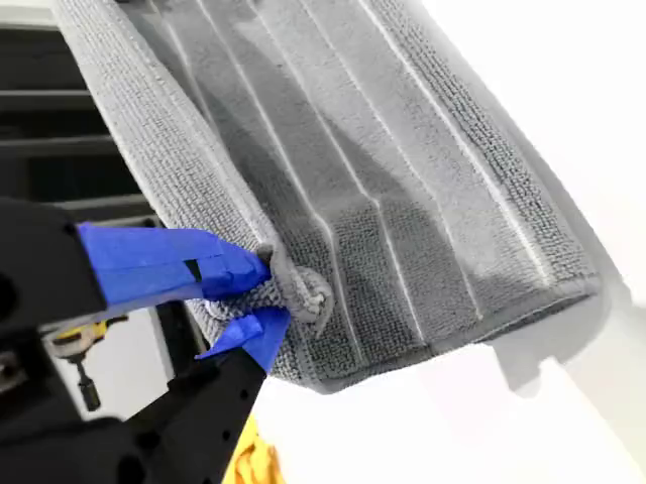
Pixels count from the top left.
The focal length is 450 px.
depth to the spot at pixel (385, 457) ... 25.9 centimetres
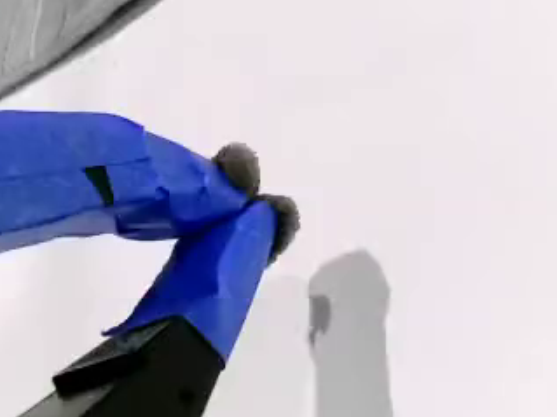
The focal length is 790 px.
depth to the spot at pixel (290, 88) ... 17.4 centimetres
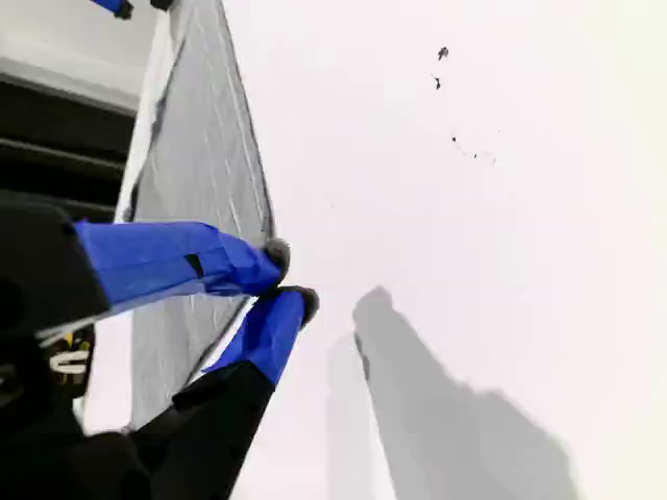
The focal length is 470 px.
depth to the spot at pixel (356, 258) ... 15.6 centimetres
